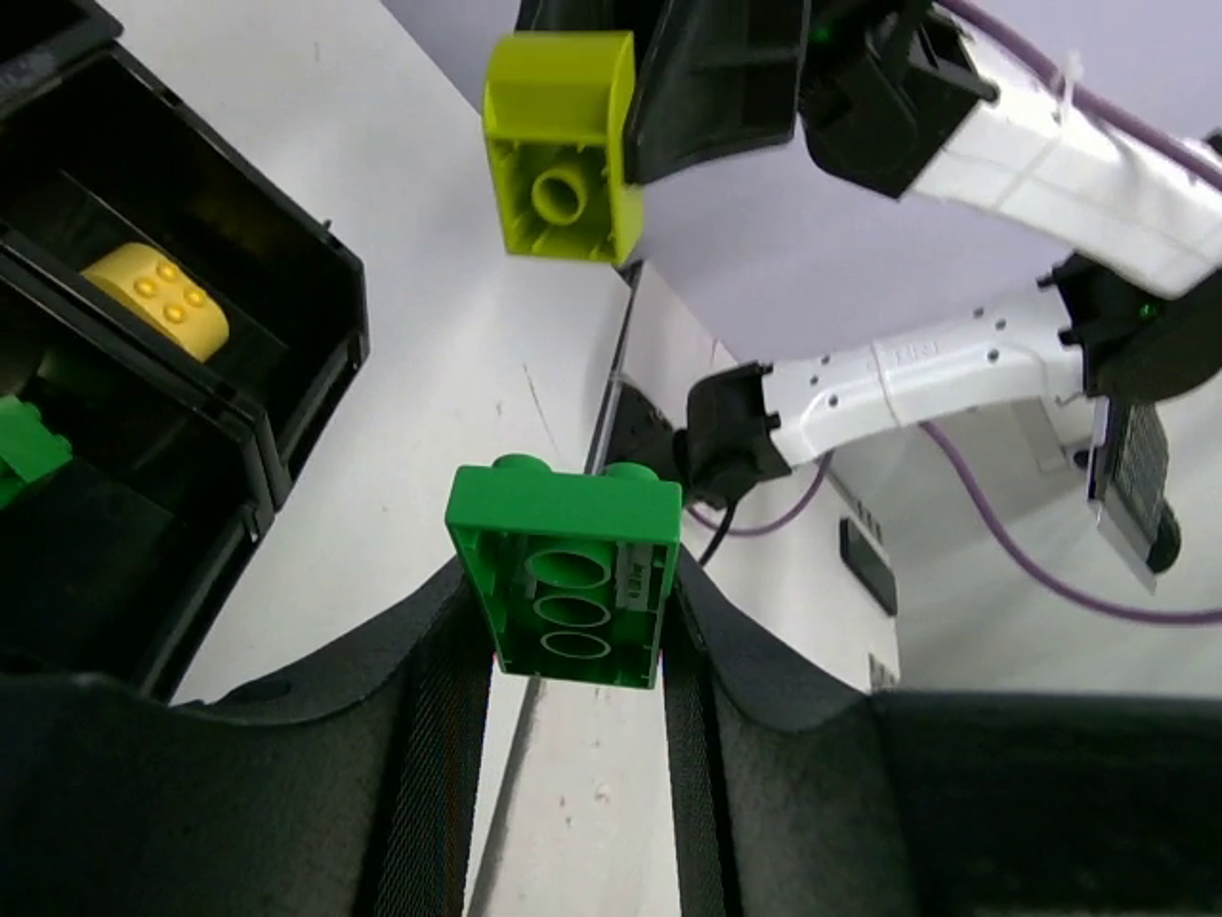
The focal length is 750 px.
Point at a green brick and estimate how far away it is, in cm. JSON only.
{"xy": [569, 554], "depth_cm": 11.1}
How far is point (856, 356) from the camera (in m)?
0.500
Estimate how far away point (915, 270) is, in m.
0.755
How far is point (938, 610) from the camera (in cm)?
132.9
